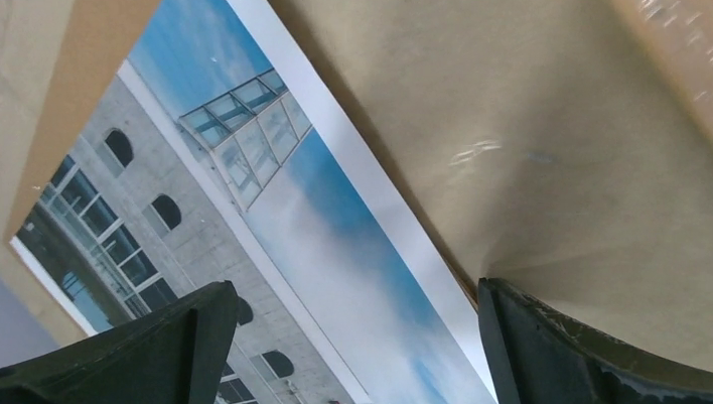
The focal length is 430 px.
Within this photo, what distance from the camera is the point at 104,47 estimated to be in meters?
0.192

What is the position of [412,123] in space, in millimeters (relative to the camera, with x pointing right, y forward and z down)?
(18, 136, -25)

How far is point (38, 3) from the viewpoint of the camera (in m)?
0.203

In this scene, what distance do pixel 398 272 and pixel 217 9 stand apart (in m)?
0.113

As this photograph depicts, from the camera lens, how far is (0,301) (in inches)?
15.80

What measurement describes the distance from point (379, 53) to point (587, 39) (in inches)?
2.27

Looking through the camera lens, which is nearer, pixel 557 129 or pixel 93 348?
pixel 93 348

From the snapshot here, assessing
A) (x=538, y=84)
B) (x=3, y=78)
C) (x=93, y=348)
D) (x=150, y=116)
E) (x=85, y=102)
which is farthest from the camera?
(x=3, y=78)

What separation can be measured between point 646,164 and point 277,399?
21.6 centimetres

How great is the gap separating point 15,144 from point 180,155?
0.147 meters

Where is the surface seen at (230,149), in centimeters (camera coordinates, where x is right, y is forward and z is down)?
(-5.0, 17.7, -2.1)

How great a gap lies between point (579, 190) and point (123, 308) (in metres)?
0.284

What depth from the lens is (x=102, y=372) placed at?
3.06 inches

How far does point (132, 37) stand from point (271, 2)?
0.073m

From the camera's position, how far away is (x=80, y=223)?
0.877 feet

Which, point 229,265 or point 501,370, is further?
point 229,265

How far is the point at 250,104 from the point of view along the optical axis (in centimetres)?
16.3

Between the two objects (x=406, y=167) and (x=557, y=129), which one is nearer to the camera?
(x=557, y=129)

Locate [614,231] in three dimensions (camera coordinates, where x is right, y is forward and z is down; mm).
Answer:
(74, 118, 8)

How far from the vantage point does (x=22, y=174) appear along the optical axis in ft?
0.921

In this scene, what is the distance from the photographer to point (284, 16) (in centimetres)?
14.3

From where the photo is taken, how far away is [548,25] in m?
0.107

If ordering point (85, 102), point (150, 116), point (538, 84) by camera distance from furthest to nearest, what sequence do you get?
point (85, 102)
point (150, 116)
point (538, 84)
